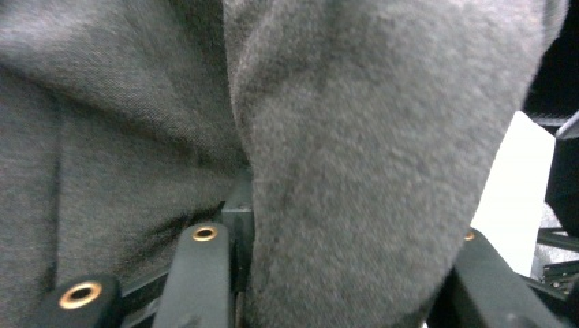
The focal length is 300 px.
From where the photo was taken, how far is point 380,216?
0.061 m

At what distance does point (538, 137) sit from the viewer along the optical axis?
14.36 inches

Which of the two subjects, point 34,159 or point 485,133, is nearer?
point 485,133

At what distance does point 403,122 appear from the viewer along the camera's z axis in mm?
58

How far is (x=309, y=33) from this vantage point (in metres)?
0.062

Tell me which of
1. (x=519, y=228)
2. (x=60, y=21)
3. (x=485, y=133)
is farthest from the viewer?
(x=519, y=228)

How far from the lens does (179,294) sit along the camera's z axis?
5.7cm

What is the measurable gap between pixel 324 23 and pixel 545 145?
0.430 meters

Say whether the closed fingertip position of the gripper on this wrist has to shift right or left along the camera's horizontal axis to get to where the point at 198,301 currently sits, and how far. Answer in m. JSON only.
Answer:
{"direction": "left", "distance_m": 0.027}

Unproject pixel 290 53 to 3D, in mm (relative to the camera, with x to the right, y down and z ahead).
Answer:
(0, -24, 66)

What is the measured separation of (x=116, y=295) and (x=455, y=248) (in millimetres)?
71

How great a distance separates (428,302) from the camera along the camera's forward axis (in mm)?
65

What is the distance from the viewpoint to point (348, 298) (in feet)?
0.212

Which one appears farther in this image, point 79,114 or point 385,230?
point 79,114

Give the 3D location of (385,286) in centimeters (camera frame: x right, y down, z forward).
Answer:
(2.0, 2.6, 6.3)

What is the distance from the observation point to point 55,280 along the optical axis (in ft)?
0.442

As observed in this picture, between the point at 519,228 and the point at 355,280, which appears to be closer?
the point at 355,280

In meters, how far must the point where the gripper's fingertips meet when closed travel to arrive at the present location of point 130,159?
0.103

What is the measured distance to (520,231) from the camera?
28.1 cm

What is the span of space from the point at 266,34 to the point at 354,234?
4.8cm

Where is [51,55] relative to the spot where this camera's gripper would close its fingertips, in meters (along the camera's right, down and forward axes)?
(-0.109, -0.053, 0.009)

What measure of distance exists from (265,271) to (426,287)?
3.8 centimetres

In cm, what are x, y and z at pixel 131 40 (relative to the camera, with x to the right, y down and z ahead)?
(-7.4, -5.8, 13.8)

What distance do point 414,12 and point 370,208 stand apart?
38 millimetres

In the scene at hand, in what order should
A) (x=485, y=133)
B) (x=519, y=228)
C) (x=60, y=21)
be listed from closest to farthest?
1. (x=485, y=133)
2. (x=60, y=21)
3. (x=519, y=228)

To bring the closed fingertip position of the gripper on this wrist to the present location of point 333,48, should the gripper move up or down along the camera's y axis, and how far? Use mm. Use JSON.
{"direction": "up", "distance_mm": 31}

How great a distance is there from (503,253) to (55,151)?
0.337 meters
